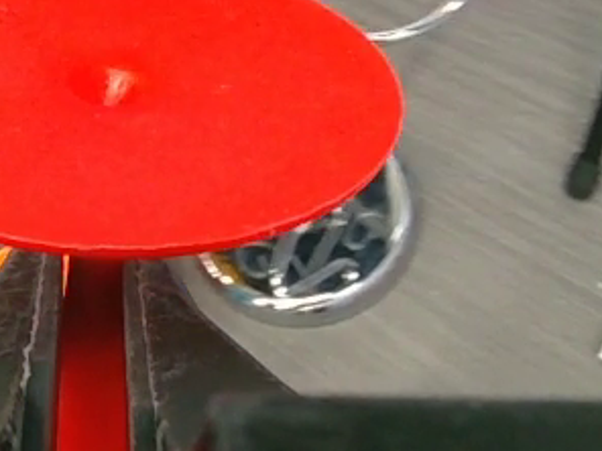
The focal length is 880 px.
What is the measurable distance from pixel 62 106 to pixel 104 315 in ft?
0.092

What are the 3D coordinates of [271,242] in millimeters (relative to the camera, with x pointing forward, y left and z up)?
(562, 20, -10)

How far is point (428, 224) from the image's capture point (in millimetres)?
577

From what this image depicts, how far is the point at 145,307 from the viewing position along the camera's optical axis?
106mm

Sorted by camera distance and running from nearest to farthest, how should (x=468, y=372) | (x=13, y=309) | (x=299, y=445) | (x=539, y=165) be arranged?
1. (x=299, y=445)
2. (x=13, y=309)
3. (x=468, y=372)
4. (x=539, y=165)

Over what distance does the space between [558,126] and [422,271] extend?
12.7 cm

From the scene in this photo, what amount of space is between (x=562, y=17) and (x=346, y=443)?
2.051ft

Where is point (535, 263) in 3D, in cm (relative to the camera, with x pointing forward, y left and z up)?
(55.9, -13.3, -2.1)

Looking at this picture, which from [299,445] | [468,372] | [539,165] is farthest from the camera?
[539,165]

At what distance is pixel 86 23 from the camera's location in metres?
0.121

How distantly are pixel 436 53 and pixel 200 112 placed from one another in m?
0.533

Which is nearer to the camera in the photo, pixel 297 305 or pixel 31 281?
pixel 31 281

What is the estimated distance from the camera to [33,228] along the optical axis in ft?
0.287

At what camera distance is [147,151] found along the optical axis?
0.332 ft

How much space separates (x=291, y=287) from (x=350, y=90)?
0.440 metres

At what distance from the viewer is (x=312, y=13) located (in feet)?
0.423

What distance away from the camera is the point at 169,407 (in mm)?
77

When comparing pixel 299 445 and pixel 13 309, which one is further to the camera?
pixel 13 309

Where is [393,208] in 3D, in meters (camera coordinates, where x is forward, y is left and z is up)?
(0.567, -0.054, 0.012)

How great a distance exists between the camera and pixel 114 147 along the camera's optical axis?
10.1cm

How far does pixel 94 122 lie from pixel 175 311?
0.98 inches

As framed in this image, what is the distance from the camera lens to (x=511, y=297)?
55.3 cm
